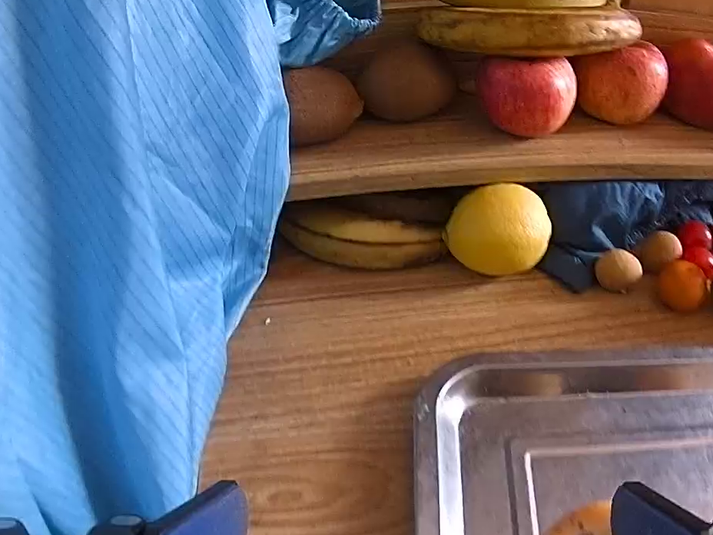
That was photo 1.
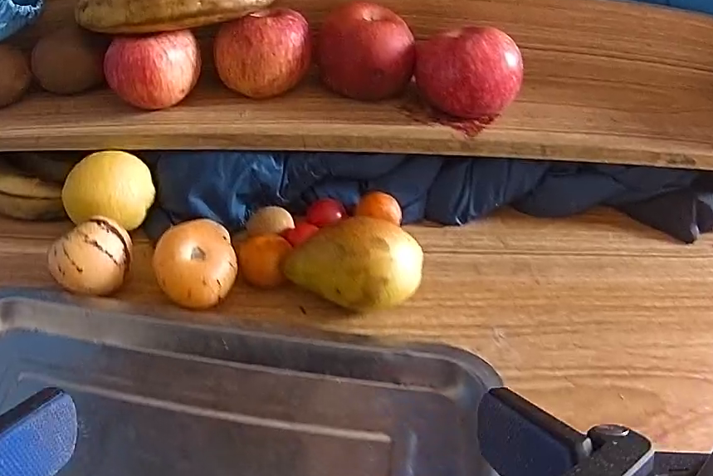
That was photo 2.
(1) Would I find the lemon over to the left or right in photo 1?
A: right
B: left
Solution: A
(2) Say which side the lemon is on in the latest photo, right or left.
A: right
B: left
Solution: B
